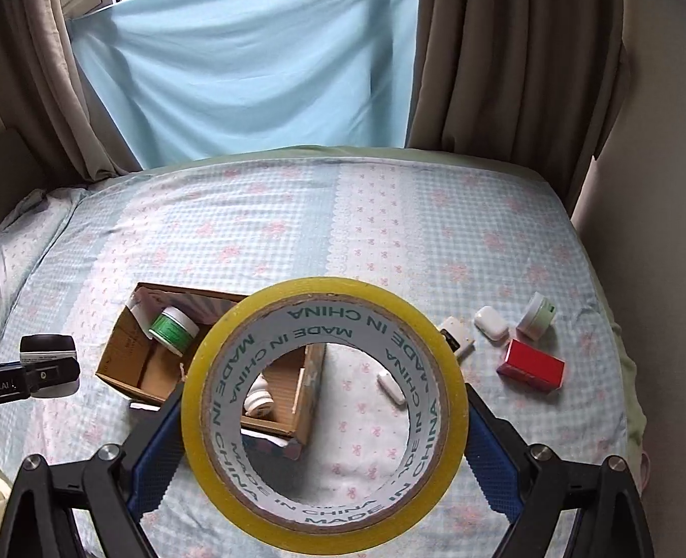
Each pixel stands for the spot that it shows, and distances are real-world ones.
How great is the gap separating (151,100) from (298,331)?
47.47 inches

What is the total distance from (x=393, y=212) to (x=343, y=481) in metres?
0.50

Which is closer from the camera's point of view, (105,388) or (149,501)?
(149,501)

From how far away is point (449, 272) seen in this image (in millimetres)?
527

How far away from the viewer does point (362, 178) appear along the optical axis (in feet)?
2.29

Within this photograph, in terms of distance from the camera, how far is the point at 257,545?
0.896ft

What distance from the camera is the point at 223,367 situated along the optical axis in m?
0.09

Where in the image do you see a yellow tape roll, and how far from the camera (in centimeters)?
(322,410), 39.7 centimeters

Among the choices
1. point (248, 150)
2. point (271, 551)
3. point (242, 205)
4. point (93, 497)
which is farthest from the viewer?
point (248, 150)

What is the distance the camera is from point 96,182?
82.8 cm

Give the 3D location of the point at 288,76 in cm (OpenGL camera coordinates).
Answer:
(-16.0, 63.9, -81.8)

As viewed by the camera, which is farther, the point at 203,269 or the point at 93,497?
the point at 203,269

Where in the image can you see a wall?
(667, 156)

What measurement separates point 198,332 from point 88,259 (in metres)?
0.45

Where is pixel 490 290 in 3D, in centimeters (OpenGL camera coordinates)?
(25.7, -1.7, -50.1)

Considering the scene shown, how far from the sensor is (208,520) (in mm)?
291

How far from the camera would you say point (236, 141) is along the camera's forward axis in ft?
3.27

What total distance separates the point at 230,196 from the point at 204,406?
0.68 metres

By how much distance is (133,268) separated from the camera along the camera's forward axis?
1.853 feet
